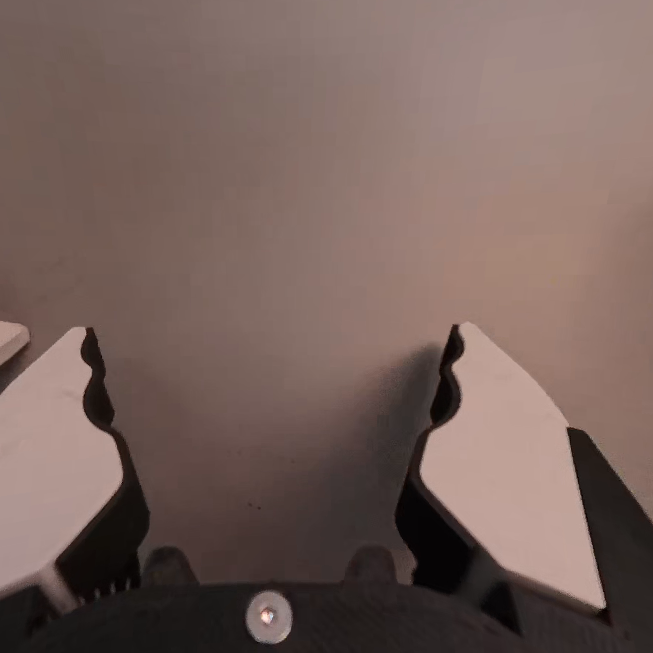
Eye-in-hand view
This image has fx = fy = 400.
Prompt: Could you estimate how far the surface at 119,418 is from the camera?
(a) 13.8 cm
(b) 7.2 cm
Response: (a) 13.8 cm

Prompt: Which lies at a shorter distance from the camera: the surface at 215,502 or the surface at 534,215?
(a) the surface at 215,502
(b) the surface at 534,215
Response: (a) the surface at 215,502

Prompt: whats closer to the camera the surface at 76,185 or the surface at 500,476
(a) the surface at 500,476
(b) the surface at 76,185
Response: (a) the surface at 500,476

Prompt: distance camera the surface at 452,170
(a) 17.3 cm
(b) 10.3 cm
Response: (a) 17.3 cm

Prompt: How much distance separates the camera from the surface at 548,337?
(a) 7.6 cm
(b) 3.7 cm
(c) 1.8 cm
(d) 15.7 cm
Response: (d) 15.7 cm

